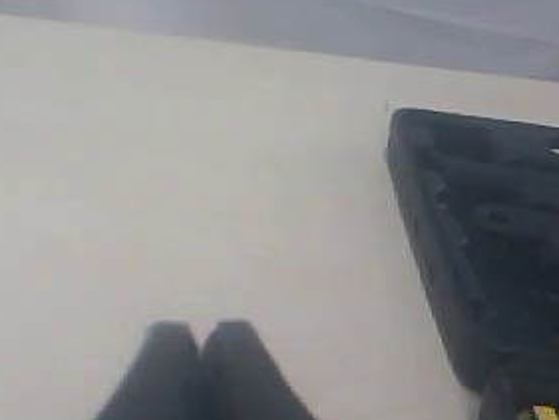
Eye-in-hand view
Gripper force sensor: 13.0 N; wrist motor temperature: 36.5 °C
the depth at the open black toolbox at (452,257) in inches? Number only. 18.0
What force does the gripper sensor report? The gripper force sensor reports 13.0 N.
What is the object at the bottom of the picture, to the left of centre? It is a pair of dark gripper fingers.
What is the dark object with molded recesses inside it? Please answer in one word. Case
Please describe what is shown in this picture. The picture shows a dark, open plastic case with molded recesses resting on a pale, flat surface, with two dark gripper fingers visible at the bottom edge.
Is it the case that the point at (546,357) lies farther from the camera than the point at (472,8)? no
